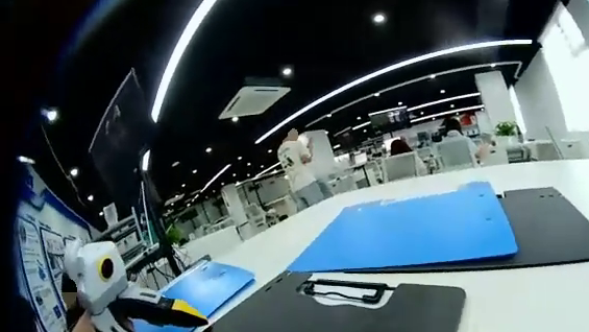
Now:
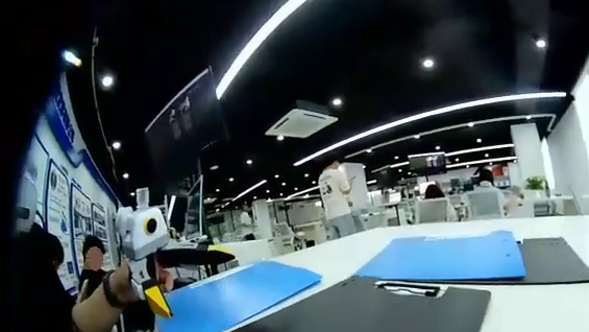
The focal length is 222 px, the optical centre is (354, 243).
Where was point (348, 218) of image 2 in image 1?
[315, 187]
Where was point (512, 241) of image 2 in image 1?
[491, 196]
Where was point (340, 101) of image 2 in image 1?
[290, 70]
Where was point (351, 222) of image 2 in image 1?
[318, 191]
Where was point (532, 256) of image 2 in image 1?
[520, 217]
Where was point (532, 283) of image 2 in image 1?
[527, 265]
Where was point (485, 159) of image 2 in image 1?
[451, 110]
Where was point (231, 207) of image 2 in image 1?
[201, 198]
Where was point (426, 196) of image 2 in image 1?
[392, 153]
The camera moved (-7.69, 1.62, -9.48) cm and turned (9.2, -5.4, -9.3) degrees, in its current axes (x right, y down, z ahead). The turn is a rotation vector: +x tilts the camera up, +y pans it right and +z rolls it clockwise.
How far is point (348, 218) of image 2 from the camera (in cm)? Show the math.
Match in image 1: (315, 187)
Lens distortion: small
With the camera's turn undone = (315, 187) rotated by (-9.2, 5.4, 9.3) degrees = (343, 220)
Parallax in x = 343 − 348 = -5 px, too small to triangulate
Depth ≈ 285.2 cm
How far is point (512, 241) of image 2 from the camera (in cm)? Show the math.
Match in image 1: (491, 196)
Lens distortion: too large to triangulate
Depth ≈ 37.9 cm
